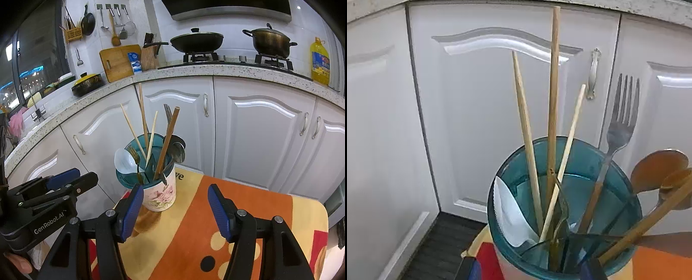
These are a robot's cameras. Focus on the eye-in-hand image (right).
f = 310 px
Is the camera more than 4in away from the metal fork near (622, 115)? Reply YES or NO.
YES
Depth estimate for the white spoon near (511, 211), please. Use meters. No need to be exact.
0.24m
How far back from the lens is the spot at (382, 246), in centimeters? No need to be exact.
69cm
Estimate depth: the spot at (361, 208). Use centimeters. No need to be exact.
60cm
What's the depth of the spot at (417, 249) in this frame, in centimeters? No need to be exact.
88cm
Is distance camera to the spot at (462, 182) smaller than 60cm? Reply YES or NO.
NO
